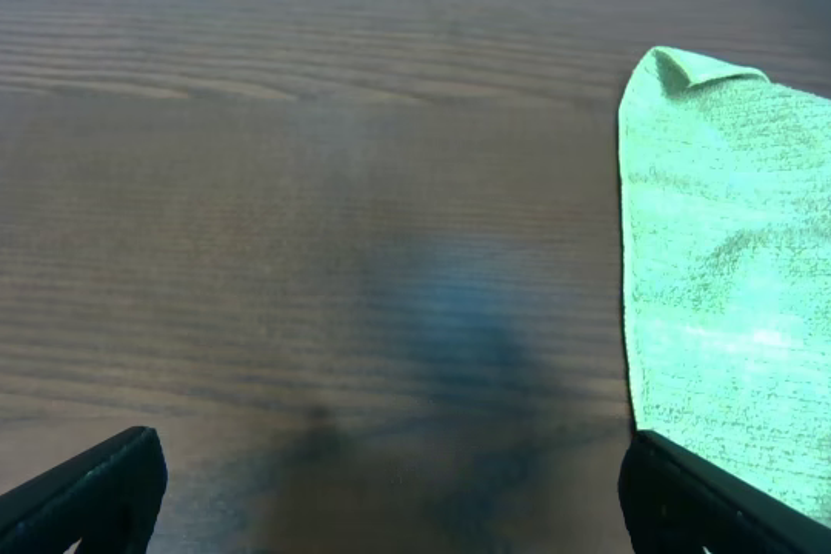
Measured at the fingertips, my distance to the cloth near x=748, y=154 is 0.287 m.
